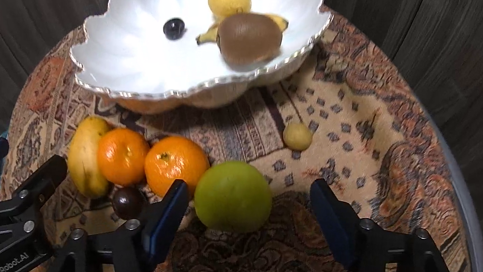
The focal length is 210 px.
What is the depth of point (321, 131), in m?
0.175
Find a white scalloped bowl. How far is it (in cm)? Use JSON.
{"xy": [126, 59], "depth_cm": 21.6}
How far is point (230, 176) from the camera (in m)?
0.117
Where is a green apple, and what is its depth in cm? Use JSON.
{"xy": [233, 194], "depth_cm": 11.0}
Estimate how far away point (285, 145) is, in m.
0.169
